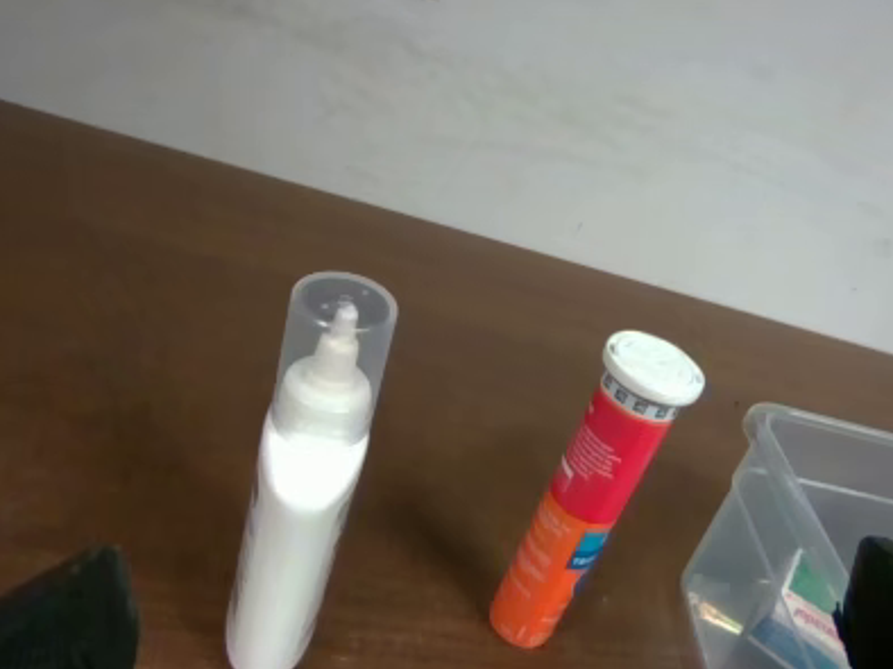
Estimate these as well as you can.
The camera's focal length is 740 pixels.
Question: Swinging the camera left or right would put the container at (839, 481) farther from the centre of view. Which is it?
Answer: Left

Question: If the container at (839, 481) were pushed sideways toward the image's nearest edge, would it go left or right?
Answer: Right

